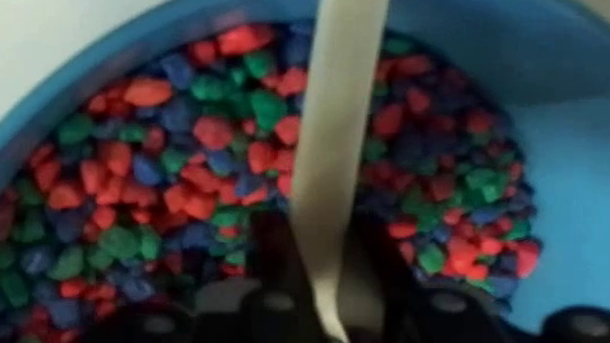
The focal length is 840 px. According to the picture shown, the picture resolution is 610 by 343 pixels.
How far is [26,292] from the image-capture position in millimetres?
162

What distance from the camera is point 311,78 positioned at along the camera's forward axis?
15.1cm

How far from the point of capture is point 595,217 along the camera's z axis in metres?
0.205

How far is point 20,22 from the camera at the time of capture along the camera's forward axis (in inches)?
7.27

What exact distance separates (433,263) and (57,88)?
10.5 cm

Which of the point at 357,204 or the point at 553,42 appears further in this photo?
the point at 357,204

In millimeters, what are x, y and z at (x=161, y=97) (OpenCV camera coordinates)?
(-28, -14, 160)

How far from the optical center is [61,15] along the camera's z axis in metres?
0.188

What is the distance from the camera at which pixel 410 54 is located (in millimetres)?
183

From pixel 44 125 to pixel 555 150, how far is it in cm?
11.6

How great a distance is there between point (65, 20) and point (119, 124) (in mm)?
44

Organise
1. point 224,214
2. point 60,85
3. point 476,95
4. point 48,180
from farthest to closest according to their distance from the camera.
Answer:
1. point 476,95
2. point 224,214
3. point 48,180
4. point 60,85

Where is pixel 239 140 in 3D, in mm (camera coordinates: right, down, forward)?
(-13, -6, 170)

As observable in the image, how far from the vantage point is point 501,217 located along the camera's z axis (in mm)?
210

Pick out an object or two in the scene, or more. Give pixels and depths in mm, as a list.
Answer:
- plastic spoon (353,30): 147 mm

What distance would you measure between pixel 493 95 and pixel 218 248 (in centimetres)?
7.0

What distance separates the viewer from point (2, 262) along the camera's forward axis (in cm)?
15.8

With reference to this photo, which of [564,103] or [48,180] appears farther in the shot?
[564,103]
